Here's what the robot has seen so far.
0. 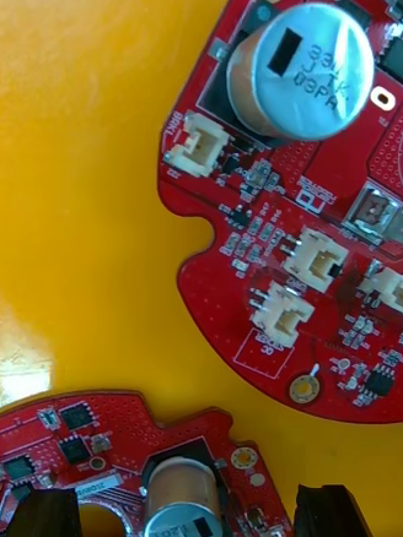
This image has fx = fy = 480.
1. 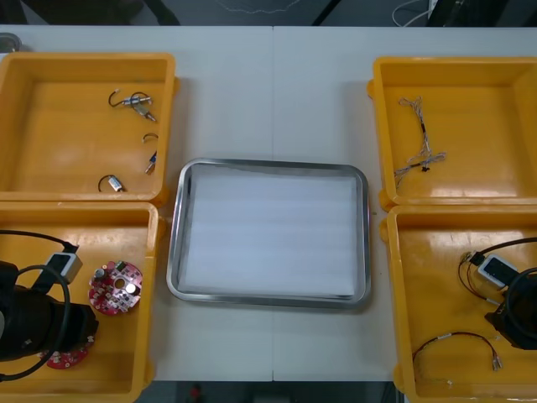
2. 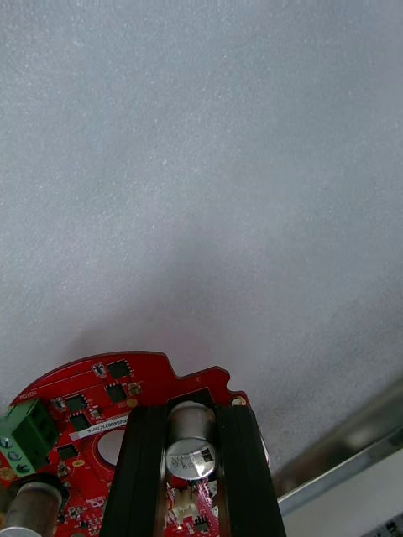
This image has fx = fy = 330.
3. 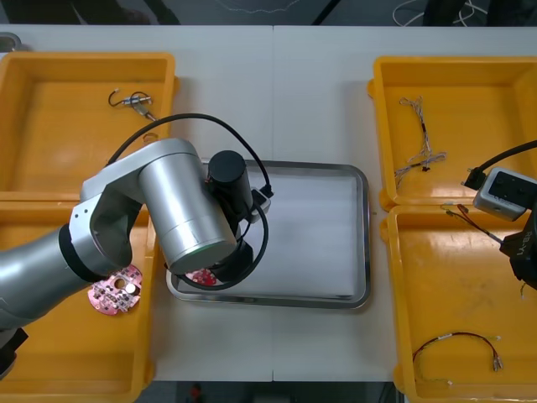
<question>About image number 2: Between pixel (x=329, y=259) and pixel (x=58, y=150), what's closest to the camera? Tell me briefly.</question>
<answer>Pixel (x=58, y=150) is closer to the camera.</answer>
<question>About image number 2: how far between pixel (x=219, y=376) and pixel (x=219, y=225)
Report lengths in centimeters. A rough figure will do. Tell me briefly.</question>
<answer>5 cm</answer>
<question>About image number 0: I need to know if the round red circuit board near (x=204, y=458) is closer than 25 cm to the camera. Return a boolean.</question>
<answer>True</answer>
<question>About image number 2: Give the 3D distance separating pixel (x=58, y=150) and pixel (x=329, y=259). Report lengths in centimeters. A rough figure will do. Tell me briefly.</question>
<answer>I'd say 10 cm.</answer>
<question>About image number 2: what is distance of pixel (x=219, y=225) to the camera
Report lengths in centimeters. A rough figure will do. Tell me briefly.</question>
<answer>Roughly 12 cm.</answer>
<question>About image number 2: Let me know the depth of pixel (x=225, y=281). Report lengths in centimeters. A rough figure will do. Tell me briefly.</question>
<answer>It's about 12 cm away.</answer>
